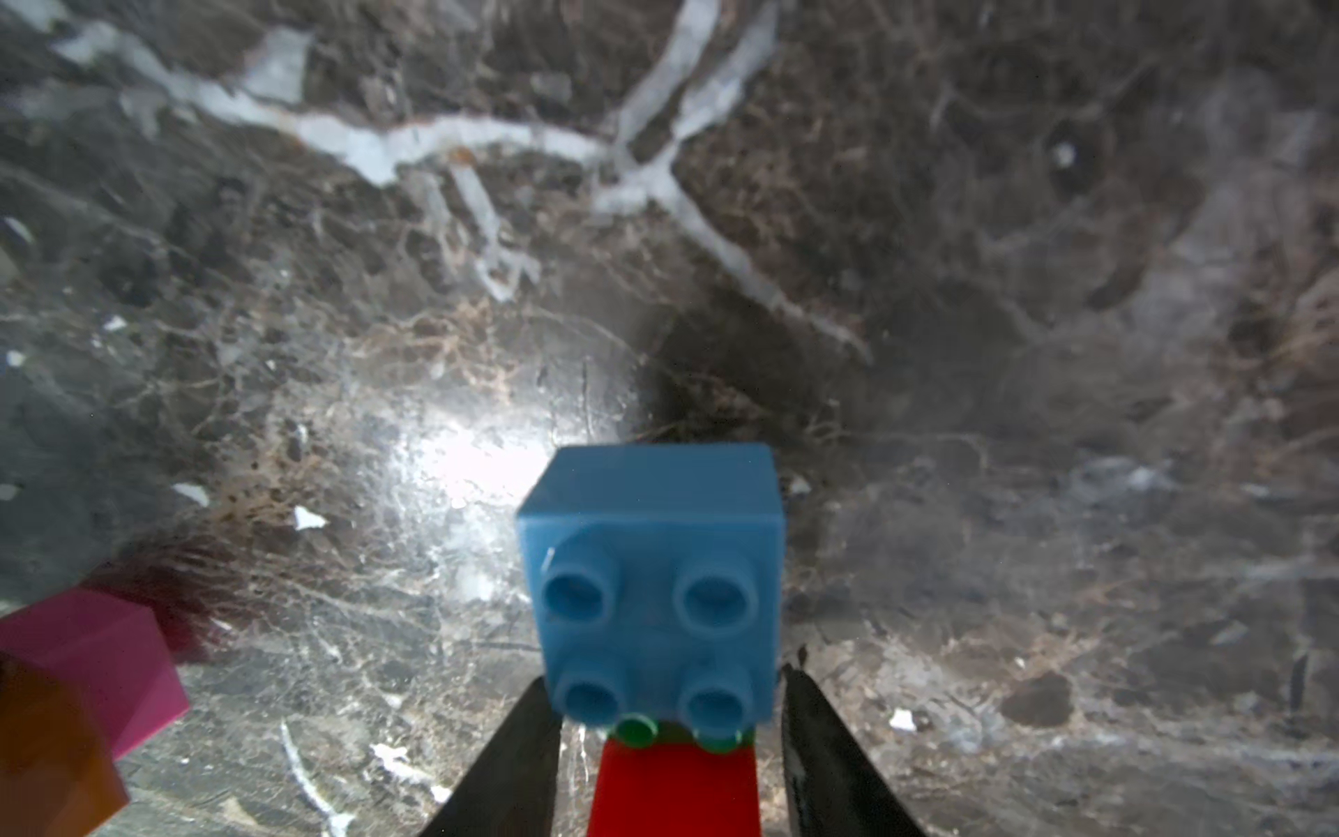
[request] is the blue brick thinner than 2 inches across
a) Yes
b) No
[reply] a
[request] What depth does the camera see the blue brick at?
a) 1.4 inches
b) 2.1 inches
[reply] b
